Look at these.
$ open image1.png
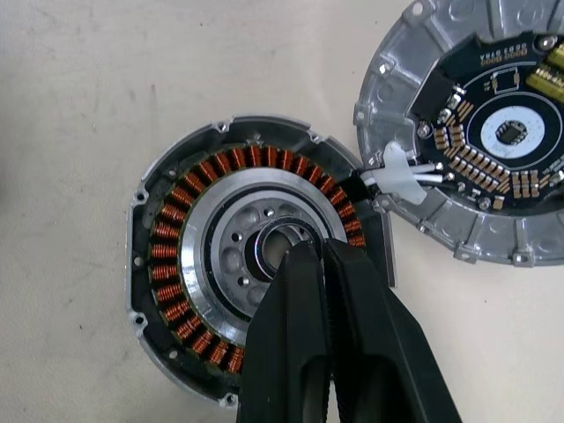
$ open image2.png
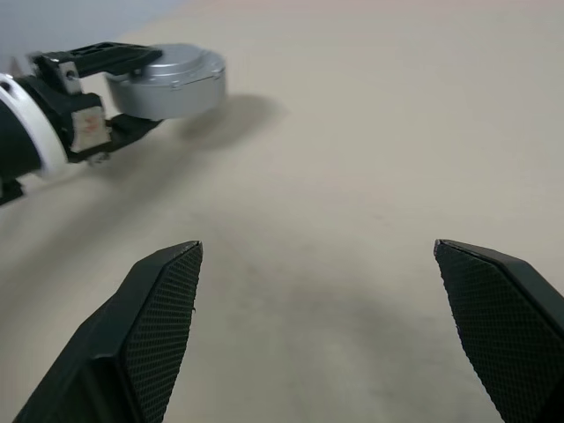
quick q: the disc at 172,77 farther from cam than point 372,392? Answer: yes
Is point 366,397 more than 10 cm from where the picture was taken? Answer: yes
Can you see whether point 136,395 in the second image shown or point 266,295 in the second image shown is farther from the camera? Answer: It's point 266,295 in the second image shown.
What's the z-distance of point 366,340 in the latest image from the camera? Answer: Around 16.1 cm.
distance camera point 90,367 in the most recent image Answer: Depth: 5.6 cm.
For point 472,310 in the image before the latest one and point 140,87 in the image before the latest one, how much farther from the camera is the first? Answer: I'd say 4.6 cm.
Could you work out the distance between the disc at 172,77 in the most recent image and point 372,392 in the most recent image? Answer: approx 24.6 cm
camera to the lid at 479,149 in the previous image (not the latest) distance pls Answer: Maybe 11.3 cm.
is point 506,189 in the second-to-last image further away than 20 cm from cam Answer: no
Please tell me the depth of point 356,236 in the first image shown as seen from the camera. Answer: I'd estimate 13.5 cm.
